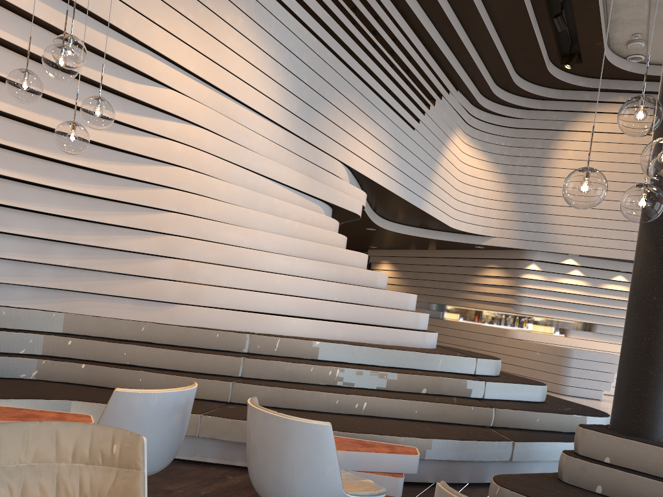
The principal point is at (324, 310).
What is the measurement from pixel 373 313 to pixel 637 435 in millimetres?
2602

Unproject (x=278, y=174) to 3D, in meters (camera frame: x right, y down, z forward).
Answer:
(-0.45, -1.32, 5.55)

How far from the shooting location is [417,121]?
872 centimetres

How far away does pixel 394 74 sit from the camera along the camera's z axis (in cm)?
769

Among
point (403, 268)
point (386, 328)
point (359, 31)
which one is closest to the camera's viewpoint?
point (386, 328)

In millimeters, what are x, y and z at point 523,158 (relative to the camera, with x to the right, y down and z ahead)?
(3886, -2976, 11170)

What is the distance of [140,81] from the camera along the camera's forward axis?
4099 millimetres

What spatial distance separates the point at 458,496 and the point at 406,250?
12985 mm

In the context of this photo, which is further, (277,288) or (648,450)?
(277,288)

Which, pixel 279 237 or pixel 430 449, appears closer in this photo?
pixel 430 449

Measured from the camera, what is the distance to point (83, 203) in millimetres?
4199

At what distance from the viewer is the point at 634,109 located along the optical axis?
2.32 meters

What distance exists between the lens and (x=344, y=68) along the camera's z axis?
6.47 m

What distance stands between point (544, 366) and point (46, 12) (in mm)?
10347

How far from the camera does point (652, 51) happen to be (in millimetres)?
9701

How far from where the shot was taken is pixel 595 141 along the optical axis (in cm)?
1083

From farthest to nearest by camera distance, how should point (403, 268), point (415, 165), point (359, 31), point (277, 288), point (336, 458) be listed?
point (403, 268) → point (415, 165) → point (359, 31) → point (277, 288) → point (336, 458)

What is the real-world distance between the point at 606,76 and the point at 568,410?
793 centimetres

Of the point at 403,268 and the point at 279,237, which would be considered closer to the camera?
the point at 279,237

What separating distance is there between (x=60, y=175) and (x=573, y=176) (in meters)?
3.36

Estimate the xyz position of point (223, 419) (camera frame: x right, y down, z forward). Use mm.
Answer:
(-712, 765, 3990)

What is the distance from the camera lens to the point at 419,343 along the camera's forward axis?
5616 mm

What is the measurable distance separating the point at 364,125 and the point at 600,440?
4.92 meters
